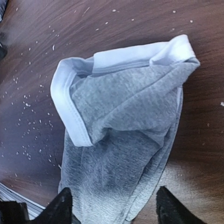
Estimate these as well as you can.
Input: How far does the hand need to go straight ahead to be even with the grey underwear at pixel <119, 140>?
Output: 1.5 inches
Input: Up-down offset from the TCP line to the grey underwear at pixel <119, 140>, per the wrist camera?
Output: up by 0.7 inches
